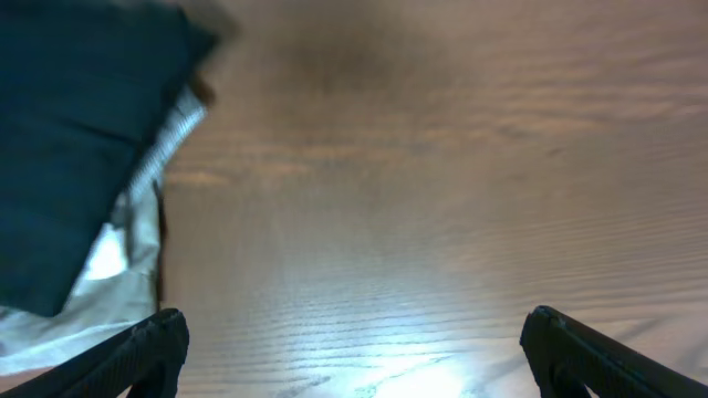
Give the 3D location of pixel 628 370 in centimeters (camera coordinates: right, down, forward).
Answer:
(4.7, 3.0, 6.1)

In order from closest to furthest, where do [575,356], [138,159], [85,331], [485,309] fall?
[575,356], [138,159], [85,331], [485,309]

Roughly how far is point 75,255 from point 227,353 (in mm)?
145

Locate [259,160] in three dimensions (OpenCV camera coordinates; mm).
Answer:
(-85, -34, 316)

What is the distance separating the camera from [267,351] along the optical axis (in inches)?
12.23

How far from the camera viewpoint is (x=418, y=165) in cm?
31.9

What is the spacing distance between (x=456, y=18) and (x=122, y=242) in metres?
0.34

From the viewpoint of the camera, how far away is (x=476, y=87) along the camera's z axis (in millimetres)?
323

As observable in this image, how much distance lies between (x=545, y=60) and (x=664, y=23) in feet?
0.39

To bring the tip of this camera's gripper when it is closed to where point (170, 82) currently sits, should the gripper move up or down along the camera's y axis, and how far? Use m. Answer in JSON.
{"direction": "up", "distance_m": 0.112}

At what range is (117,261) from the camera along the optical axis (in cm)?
26.7

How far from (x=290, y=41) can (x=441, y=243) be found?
225mm

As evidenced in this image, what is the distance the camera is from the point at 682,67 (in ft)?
1.08

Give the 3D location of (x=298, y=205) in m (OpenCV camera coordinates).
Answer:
(-0.051, 0.005, 0.315)

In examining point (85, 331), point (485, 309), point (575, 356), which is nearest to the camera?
point (575, 356)

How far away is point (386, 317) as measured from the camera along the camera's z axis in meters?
0.31

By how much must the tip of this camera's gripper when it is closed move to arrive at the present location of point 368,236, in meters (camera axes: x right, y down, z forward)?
(0.012, -0.002, 0.221)

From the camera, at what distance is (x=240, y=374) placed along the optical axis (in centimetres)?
30.9

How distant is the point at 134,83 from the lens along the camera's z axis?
227 mm

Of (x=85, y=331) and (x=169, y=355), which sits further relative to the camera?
(x=85, y=331)

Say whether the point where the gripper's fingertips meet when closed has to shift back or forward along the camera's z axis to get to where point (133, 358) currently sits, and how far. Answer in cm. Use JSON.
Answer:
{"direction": "back", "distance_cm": 2.2}

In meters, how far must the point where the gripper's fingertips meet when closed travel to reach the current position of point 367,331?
0.23

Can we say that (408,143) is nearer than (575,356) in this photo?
No

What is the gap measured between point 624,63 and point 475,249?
0.725 feet

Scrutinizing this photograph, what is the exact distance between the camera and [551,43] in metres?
0.33

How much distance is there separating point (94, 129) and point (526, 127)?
33.2cm

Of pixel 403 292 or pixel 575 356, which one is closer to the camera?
pixel 575 356
